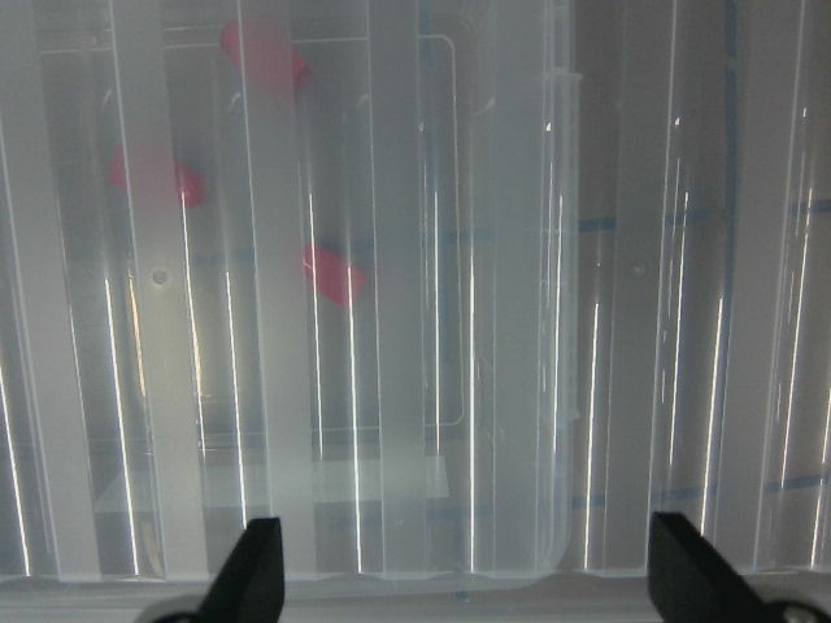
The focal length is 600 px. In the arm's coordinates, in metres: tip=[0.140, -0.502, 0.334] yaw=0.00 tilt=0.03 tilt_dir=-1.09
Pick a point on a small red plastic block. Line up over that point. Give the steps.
Small red plastic block: pixel (327, 269)
Going straight down, the gripper lands at: (437, 384)
Gap right in the image ≈ -0.057 m
Gap up in the image ≈ 0.063 m
Image right, in the arm's axes = (cos(yaw), sin(yaw)) = (cos(0.00), sin(0.00)) = (1.000, 0.000)
Image up, in the arm's axes = (-sin(yaw), cos(yaw)) = (0.000, 1.000)
Move = gap right · image right + gap up · image up = -0.057 · (1.000, 0.000) + 0.063 · (0.000, 1.000) = (-0.057, 0.063) m
Target = tip + move = (0.140, -0.502) + (-0.057, 0.063) = (0.083, -0.439) m
Length of the move = √((-0.057)² + 0.063²) = 0.085 m
Lined up before moving (within 0.02 m)? 0.085 ≥ 0.02, so no
